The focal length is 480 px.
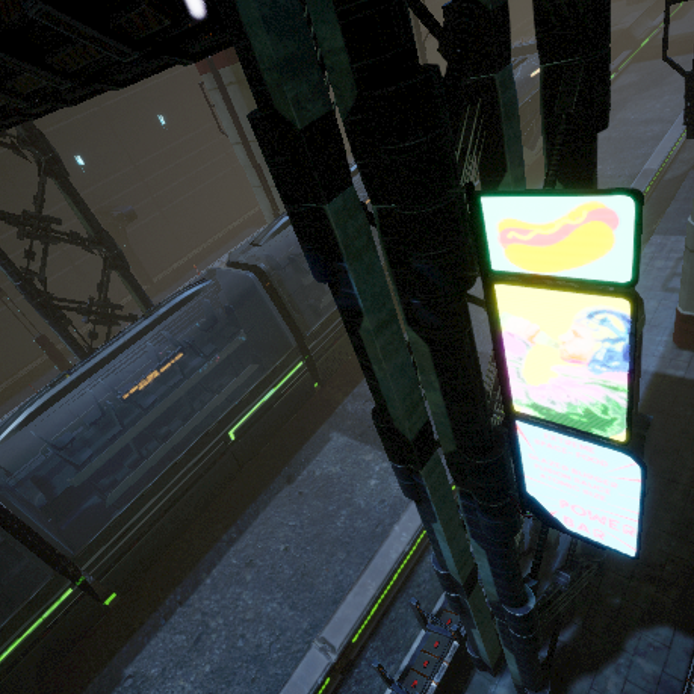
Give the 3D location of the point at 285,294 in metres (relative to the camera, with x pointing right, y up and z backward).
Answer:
(-1.97, 1.66, -15.34)

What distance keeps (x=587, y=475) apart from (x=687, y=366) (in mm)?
11185

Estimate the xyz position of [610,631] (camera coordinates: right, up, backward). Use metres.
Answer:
(4.67, -5.05, -8.58)

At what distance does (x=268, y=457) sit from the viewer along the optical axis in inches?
635

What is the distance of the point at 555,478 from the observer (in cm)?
388

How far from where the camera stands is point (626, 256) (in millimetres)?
2378

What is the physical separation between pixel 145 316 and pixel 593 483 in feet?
38.0

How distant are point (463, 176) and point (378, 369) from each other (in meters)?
2.20

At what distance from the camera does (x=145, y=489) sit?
12050mm

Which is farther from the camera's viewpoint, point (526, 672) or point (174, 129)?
point (174, 129)

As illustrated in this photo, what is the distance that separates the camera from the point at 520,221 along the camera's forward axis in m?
2.61

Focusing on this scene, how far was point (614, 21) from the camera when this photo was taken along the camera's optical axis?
4213cm

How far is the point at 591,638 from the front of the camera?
8.57m

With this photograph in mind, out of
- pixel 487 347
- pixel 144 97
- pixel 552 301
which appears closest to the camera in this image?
pixel 552 301

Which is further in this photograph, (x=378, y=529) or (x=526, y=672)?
(x=378, y=529)

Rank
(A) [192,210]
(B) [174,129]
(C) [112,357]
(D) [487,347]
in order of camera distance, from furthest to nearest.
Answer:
(A) [192,210]
(B) [174,129]
(D) [487,347]
(C) [112,357]

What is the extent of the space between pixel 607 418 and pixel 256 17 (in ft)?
10.4

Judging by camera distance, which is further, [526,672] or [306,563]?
[306,563]

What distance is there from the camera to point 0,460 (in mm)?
19089

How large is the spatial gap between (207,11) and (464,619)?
8162 mm

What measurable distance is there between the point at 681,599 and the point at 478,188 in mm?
16918

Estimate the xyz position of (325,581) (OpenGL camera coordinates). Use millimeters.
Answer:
(-537, -5916, -12112)

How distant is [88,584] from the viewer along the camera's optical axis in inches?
498
